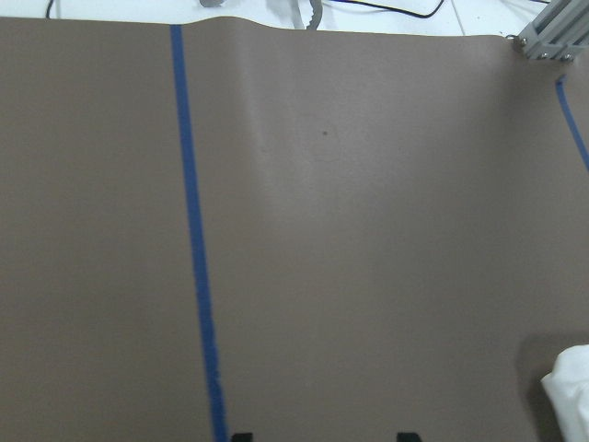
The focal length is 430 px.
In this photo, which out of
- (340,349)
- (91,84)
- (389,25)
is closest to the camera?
(340,349)

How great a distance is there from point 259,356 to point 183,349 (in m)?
0.052

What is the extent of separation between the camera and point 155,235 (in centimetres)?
31.7

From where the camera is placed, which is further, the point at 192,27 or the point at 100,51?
the point at 192,27

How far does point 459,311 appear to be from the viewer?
0.346 meters

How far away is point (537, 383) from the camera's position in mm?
338

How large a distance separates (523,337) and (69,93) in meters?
0.418

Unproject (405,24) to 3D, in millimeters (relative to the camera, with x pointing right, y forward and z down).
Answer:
(154, 598, -278)

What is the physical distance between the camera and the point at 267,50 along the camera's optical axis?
401 millimetres

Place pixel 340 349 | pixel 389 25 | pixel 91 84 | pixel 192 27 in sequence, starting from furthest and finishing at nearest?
pixel 389 25 > pixel 192 27 > pixel 91 84 > pixel 340 349

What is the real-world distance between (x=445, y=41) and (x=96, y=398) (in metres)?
0.456

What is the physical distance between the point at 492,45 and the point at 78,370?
0.495m

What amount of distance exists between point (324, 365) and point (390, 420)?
0.199ft

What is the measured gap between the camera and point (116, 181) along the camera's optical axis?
326 mm

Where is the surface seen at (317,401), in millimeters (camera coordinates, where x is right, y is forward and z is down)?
(15, 299, 124)

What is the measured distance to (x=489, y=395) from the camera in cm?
32.6

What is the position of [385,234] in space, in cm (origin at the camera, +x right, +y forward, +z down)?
(7.5, 35.7, 0.9)

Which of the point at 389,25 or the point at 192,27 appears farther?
the point at 389,25

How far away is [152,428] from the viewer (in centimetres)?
27.3

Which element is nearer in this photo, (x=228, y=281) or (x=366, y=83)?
(x=228, y=281)

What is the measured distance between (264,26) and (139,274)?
0.261 meters

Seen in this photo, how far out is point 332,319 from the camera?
32.2 centimetres

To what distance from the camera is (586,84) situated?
0.478 meters
